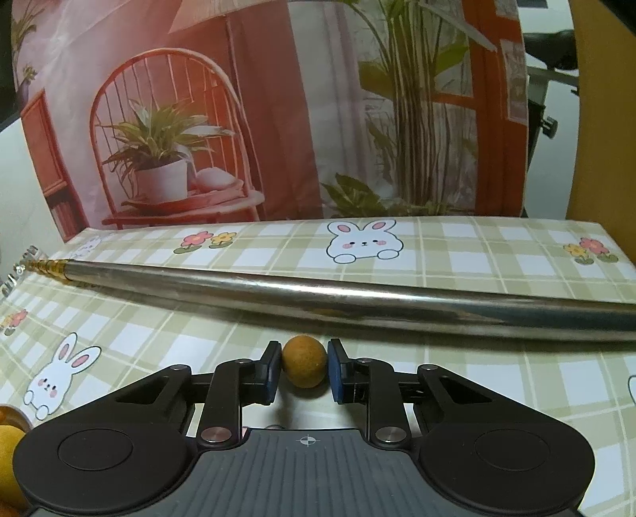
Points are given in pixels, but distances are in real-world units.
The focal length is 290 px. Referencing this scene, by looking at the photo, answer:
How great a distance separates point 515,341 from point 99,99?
0.801 metres

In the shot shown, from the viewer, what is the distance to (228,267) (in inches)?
11.10

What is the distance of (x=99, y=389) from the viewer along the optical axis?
175mm

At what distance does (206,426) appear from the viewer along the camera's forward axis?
0.060 m

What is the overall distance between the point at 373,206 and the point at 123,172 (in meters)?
0.563

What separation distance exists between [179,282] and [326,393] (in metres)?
0.153

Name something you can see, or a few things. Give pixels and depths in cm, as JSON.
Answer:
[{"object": "round brown fruit", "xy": [303, 366], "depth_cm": 13.3}]

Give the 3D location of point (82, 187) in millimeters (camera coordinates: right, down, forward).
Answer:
(-598, -243, 607)

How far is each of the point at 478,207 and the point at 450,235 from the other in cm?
27.4

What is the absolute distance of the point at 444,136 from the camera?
1.358 feet

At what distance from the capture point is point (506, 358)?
14.3cm

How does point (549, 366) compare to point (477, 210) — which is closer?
point (549, 366)

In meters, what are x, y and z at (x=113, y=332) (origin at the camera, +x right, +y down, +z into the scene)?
(-0.175, 0.049, 0.227)

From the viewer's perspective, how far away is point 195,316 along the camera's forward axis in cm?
22.9

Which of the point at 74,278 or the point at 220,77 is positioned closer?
the point at 74,278

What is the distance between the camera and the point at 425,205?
1.628 feet

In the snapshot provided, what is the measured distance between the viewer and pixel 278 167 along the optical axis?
20.49 inches

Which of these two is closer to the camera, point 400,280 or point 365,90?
point 400,280
